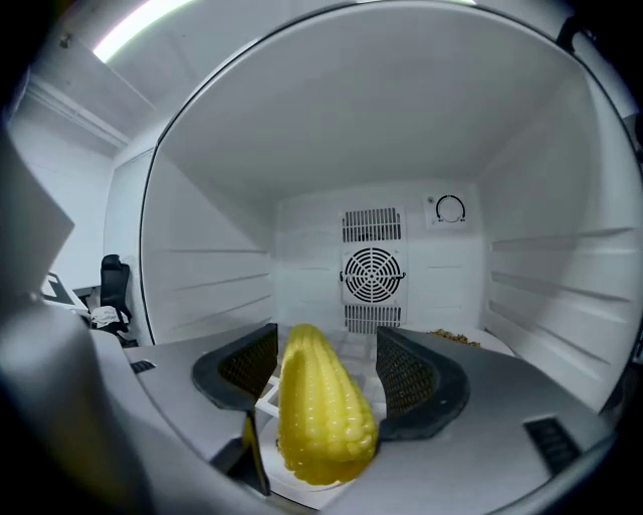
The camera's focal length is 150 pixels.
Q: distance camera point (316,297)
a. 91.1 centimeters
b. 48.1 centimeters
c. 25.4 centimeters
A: c. 25.4 centimeters
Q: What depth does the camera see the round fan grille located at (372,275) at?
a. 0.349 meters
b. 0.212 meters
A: b. 0.212 meters
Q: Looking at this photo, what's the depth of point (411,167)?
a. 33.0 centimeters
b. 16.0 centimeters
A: b. 16.0 centimeters
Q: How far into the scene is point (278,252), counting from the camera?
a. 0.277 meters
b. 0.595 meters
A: a. 0.277 meters
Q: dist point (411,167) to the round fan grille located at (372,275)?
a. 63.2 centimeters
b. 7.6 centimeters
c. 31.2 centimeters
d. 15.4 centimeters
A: d. 15.4 centimeters
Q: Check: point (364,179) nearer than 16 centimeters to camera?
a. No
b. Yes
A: a. No
